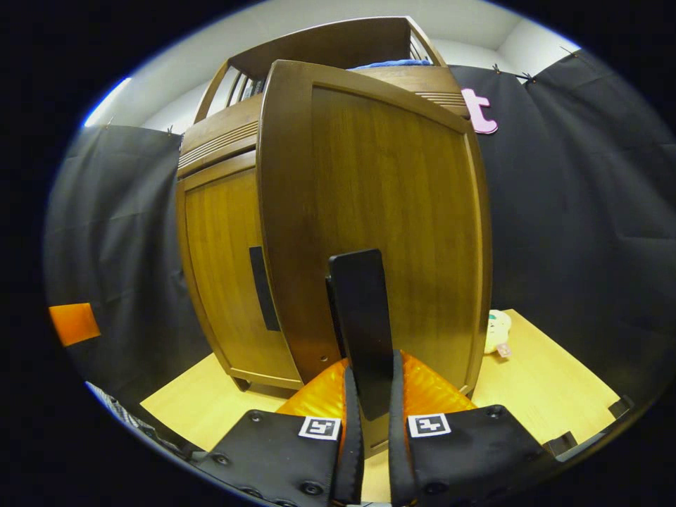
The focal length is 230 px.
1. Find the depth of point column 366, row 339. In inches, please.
4.8 inches
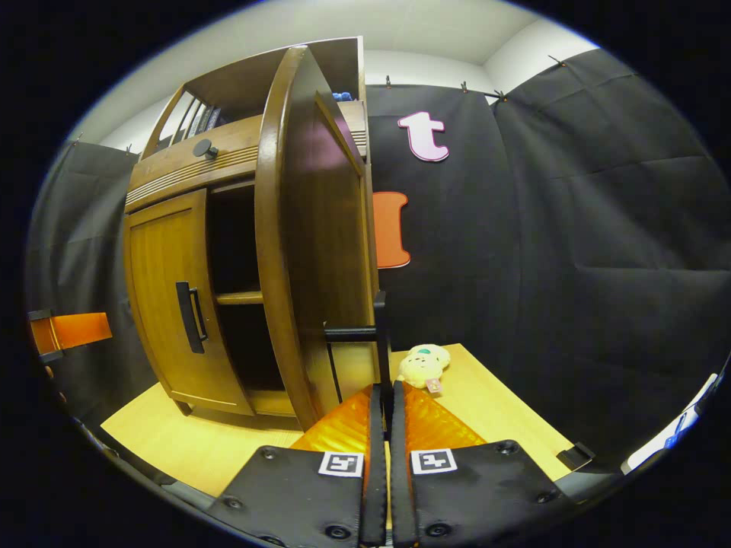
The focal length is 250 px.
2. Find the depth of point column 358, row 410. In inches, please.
3.8 inches
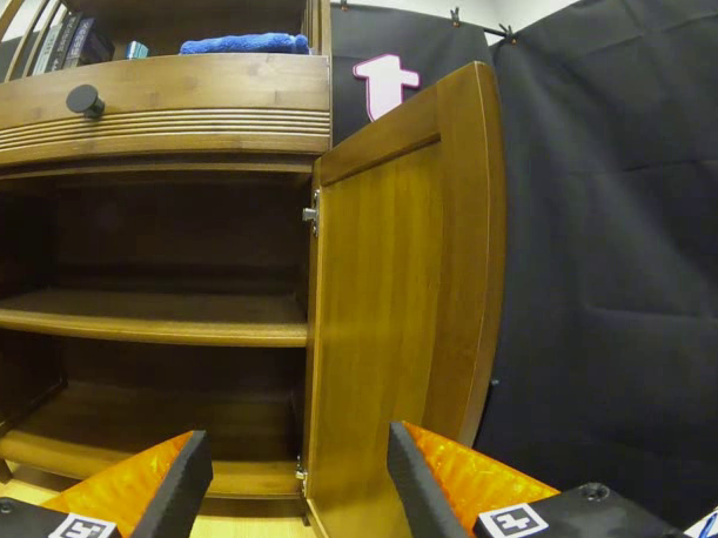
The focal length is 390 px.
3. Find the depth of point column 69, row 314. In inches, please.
17.1 inches
